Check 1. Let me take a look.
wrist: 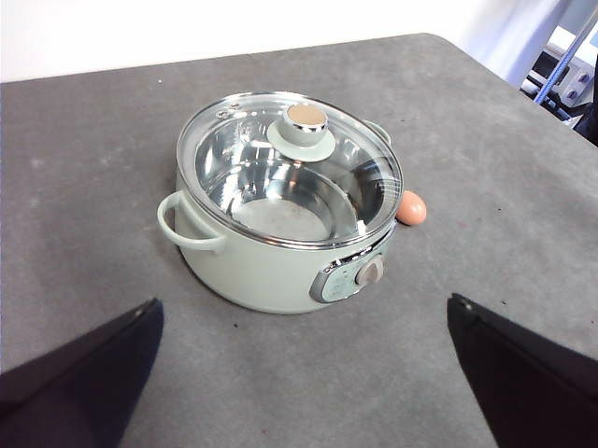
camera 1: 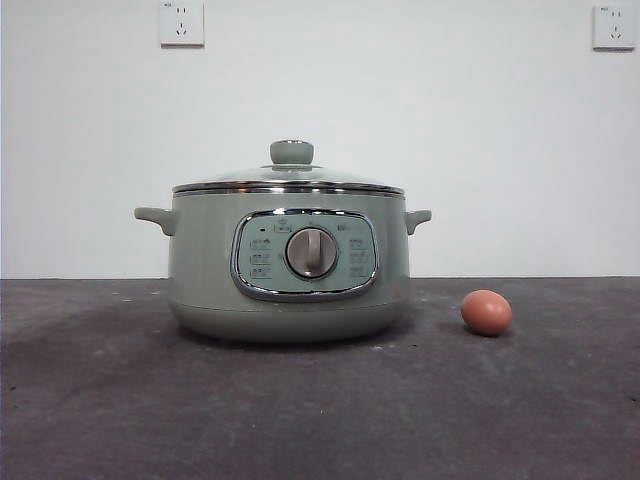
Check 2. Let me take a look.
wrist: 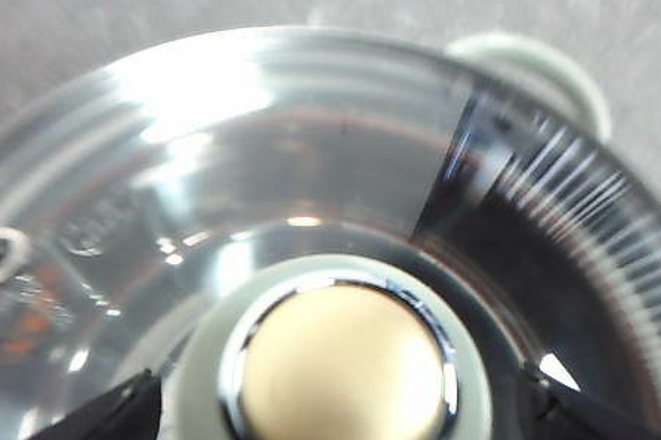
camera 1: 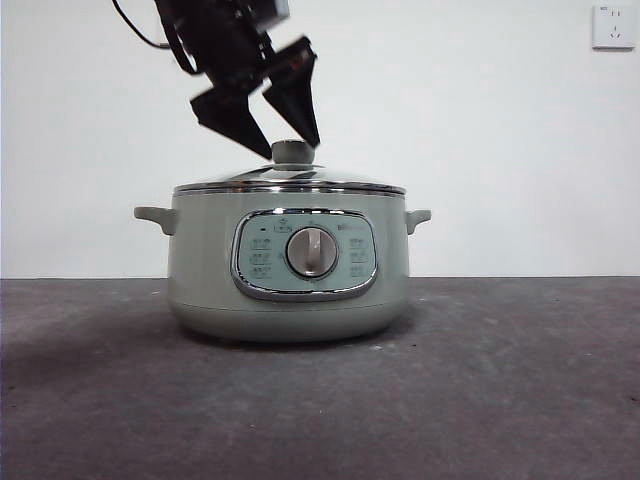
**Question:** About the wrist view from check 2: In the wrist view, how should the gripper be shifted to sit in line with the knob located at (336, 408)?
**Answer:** left by 0.0 cm, down by 0.2 cm

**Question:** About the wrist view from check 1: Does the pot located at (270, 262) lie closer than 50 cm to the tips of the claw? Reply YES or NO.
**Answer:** YES

